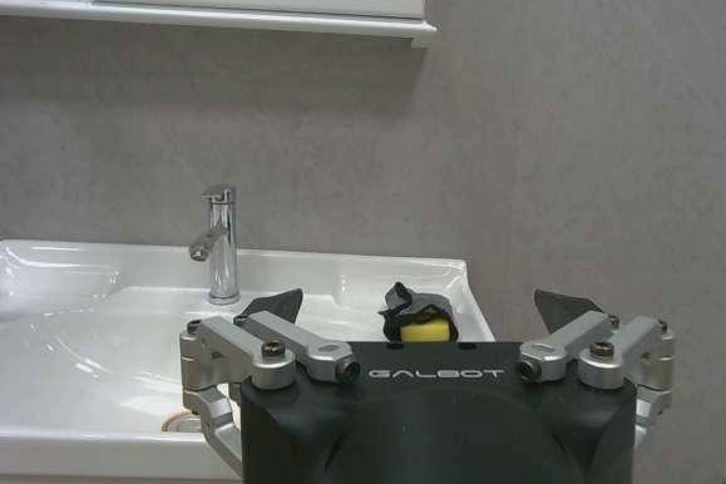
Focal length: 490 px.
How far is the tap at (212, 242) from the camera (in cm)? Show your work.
Actual size ≈ 19.3 cm
Endpoints: (210, 187), (215, 304)
Size in the image = √((215 - 210)² + (304 - 187)²) = 117 px
Depth = focal length × actual size / size in the image = 490 × 19.3 / 117 = 80.8 cm
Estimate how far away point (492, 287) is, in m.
0.892
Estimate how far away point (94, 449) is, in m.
0.395
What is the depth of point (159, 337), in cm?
74.5
